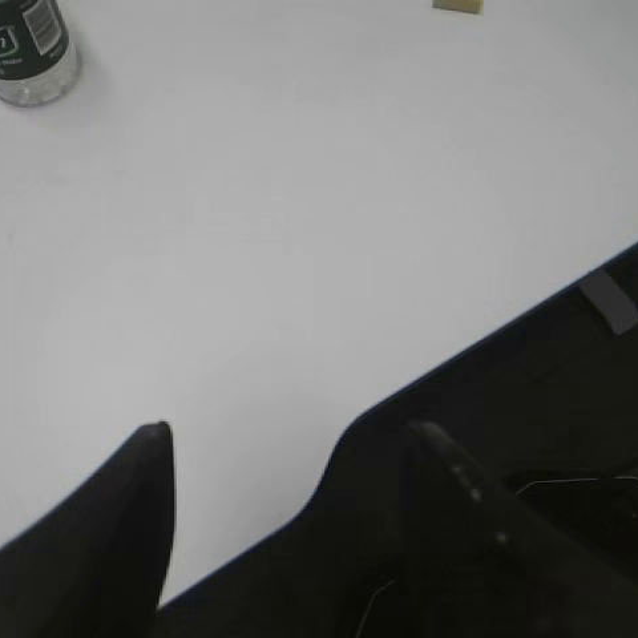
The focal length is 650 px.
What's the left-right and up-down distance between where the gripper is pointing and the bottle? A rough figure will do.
0.14 meters to the left, then 0.08 meters up
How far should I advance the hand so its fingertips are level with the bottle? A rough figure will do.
0.29 meters
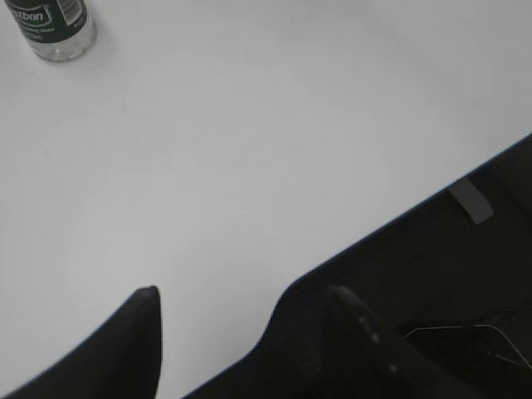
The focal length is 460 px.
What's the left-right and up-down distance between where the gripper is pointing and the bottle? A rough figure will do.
0.14 meters to the left, then 0.07 meters up
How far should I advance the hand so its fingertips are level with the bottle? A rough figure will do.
0.29 meters
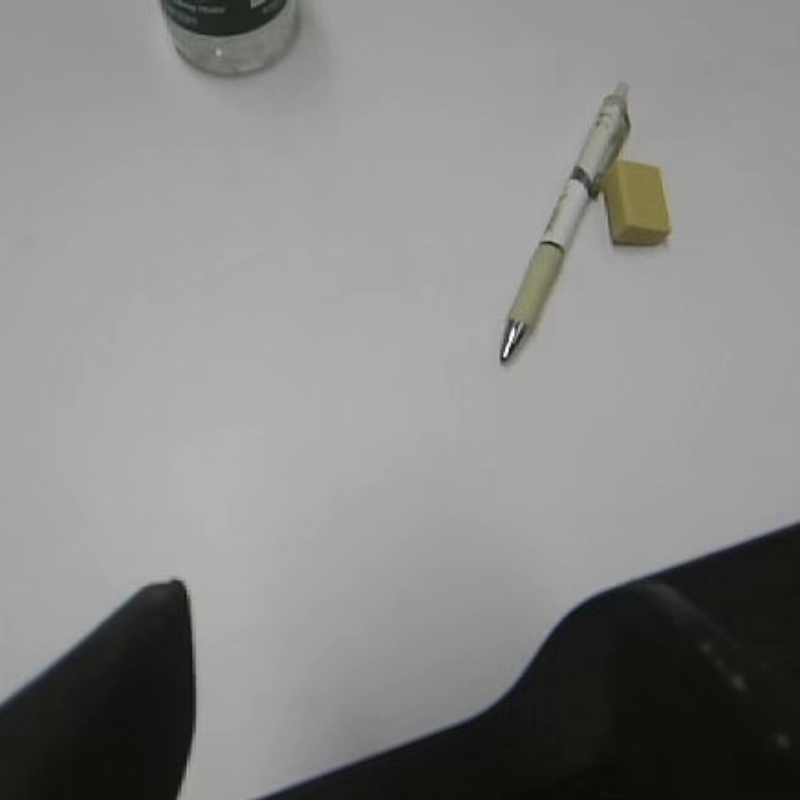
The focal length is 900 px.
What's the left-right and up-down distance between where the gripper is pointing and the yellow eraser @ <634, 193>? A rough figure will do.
0.10 meters to the right, then 0.03 meters up
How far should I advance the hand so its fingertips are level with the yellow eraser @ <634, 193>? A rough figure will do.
0.28 meters
